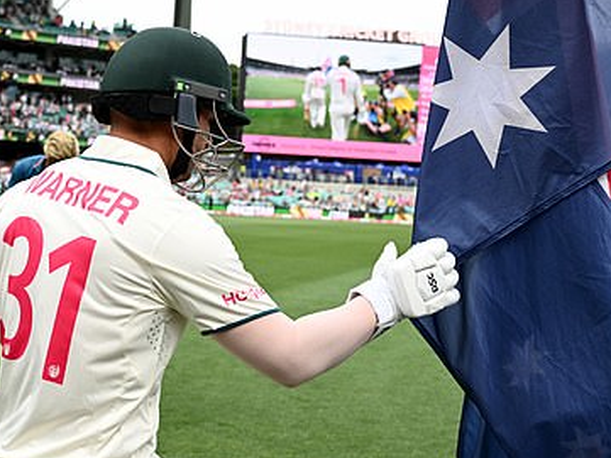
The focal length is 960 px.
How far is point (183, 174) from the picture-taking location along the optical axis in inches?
96.5

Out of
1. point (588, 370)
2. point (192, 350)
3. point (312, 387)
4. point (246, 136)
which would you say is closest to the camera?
point (588, 370)

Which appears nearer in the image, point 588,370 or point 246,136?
point 588,370

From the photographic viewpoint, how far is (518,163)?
2770 mm

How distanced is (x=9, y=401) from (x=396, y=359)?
7873mm

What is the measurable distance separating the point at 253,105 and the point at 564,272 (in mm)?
57585

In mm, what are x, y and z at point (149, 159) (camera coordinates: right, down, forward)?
(-369, -164, 2264)

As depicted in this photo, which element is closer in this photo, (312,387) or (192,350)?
(312,387)

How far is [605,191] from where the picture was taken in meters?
2.78

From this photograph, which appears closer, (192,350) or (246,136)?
(192,350)

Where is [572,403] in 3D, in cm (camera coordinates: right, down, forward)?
(74, 49, 272)

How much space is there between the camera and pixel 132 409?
218 centimetres

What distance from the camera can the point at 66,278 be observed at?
2139mm

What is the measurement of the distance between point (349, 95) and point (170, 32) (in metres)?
57.2

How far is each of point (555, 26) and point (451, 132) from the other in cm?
42

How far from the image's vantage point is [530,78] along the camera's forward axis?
2.79 m

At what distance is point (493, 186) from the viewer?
277 cm

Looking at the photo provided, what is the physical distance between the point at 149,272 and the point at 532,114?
1.27 m

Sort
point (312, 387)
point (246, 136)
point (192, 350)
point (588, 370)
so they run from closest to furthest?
point (588, 370) → point (312, 387) → point (192, 350) → point (246, 136)

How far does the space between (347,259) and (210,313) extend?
2000cm

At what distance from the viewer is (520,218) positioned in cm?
272

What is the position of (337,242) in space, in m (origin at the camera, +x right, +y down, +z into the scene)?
(0.95, 0.40, 28.68)

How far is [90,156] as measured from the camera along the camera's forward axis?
7.59 ft
